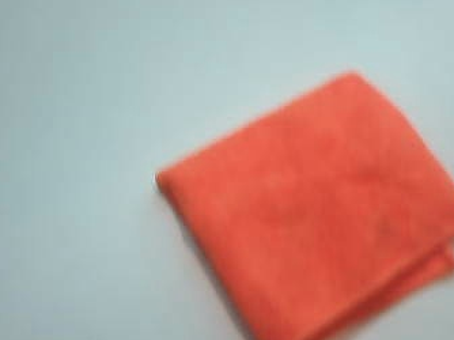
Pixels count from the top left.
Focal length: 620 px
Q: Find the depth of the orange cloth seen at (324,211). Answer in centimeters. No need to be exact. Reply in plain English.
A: The orange cloth seen at (324,211) sits 37 cm from the camera.
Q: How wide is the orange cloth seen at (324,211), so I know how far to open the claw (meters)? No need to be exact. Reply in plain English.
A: The orange cloth seen at (324,211) has a width of 0.16 m.
